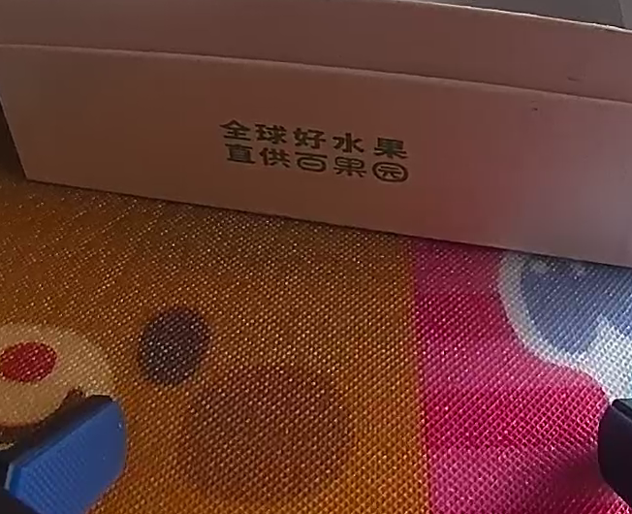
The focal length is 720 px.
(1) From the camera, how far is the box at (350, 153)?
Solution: 181 millimetres
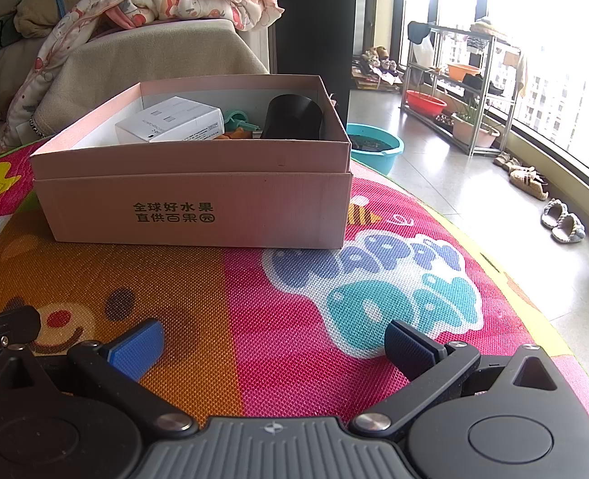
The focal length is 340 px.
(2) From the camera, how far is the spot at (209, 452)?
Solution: 47 millimetres
